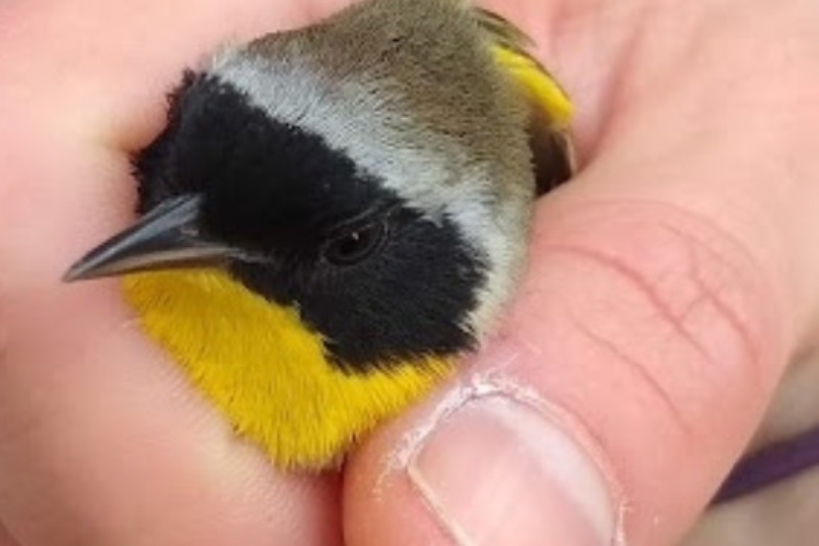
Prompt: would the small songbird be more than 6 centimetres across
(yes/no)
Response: no

